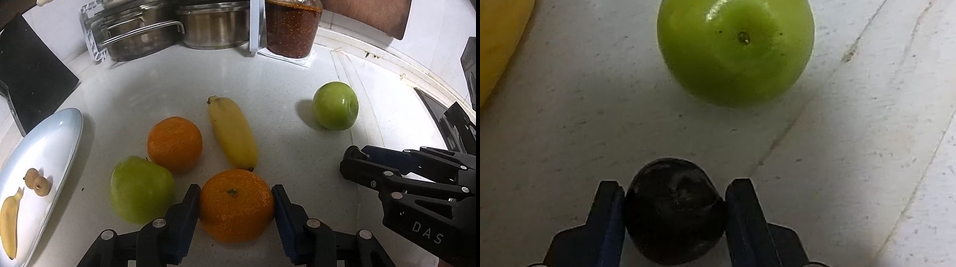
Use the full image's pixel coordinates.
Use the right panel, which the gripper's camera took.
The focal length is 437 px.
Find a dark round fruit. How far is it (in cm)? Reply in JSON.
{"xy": [675, 222], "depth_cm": 10.9}
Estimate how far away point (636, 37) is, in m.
0.185
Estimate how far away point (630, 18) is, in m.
0.192
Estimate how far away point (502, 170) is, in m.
0.152
